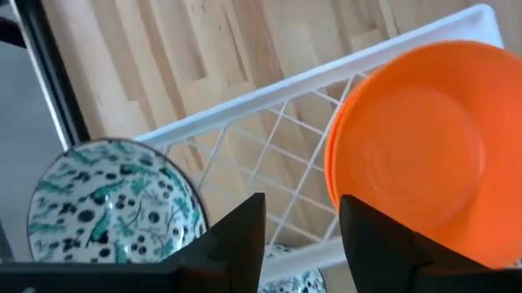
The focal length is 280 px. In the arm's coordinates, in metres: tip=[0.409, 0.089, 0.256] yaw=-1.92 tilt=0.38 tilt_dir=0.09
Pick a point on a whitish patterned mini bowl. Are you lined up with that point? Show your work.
Whitish patterned mini bowl: pixel (117, 209)
Going straight down, the gripper lands at: (324, 173)
Gap right in the picture ≈ -0.151 m
Gap up in the picture ≈ -0.019 m
Picture right, in the arm's axes = (cos(yaw), sin(yaw)) = (cos(-1.92), sin(-1.92)) = (-0.342, -0.940)
Picture up, in the arm's axes = (-sin(yaw), cos(yaw)) = (0.940, -0.342)
Move = gap right * picture right + gap up * picture up = -0.151 * (-0.342, -0.940) + (-0.019) * (0.940, -0.342) = (0.034, 0.148) m
New position = tip + move = (0.409, 0.089) + (0.034, 0.148) = (0.443, 0.237) m
Distance to move = sqrt(0.034^2 + 0.148^2) = 0.152 m
Lined up (within 0.02 m)? 0.152 >= 0.02, so no
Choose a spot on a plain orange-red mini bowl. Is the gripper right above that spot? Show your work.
Plain orange-red mini bowl: pixel (442, 152)
Going straight down, the gripper lands at: (324, 173)
Gap right in the picture ≈ 0.078 m
Gap up in the picture ≈ 0.023 m
Picture right, in the arm's axes = (cos(yaw), sin(yaw)) = (cos(-1.92), sin(-1.92)) = (-0.342, -0.940)
Picture up, in the arm's axes = (-sin(yaw), cos(yaw)) = (0.940, -0.342)
Move = gap right * picture right + gap up * picture up = 0.078 * (-0.342, -0.940) + 0.023 * (0.940, -0.342) = (-0.005, -0.081) m
New position = tip + move = (0.409, 0.089) + (-0.005, -0.081) = (0.404, 0.008) m
Distance to move = sqrt((-0.005)^2 + (-0.081)^2) = 0.081 m
Lined up (within 0.02 m)? 0.081 >= 0.02, so no
